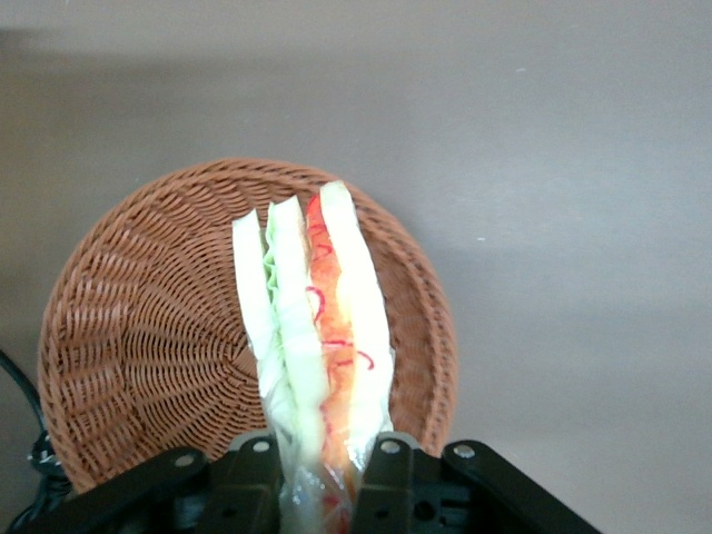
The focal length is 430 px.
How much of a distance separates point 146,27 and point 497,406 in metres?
0.424

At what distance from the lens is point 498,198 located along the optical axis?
0.351 m

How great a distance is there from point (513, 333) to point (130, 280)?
0.307 meters

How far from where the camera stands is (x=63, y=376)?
306 mm

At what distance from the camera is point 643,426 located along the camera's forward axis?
0.353 meters

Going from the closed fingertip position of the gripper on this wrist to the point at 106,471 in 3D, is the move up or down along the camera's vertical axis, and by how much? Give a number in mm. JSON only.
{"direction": "down", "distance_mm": 92}

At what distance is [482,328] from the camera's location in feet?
1.156

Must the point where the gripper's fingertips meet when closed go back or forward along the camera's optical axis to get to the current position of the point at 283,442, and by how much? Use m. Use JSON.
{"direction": "back", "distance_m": 0.036}

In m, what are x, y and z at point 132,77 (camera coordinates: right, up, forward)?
(-0.186, 0.161, 0.352)

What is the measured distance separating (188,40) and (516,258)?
322 mm

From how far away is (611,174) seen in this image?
35.0 cm

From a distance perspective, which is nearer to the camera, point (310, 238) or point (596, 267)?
point (310, 238)

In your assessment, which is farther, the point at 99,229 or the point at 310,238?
the point at 99,229

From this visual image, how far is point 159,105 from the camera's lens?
1.155 ft

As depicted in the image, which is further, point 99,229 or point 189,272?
point 189,272

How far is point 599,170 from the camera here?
1.150ft

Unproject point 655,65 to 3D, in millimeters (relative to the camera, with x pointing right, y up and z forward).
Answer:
(241, 169, 349)

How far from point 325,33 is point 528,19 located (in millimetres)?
166

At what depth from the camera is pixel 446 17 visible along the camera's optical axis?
0.350 m

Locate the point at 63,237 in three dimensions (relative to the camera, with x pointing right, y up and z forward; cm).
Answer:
(-24.4, 2.9, 35.4)

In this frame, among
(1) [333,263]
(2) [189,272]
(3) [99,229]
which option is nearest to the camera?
(1) [333,263]

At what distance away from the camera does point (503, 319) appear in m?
0.352

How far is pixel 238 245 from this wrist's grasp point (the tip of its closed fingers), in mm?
75

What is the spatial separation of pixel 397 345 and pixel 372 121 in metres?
0.181

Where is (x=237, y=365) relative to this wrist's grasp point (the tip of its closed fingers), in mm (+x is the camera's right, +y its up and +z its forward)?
(-84, -21, 176)

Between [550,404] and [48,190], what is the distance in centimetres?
44.9

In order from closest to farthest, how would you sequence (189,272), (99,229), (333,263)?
(333,263) < (99,229) < (189,272)
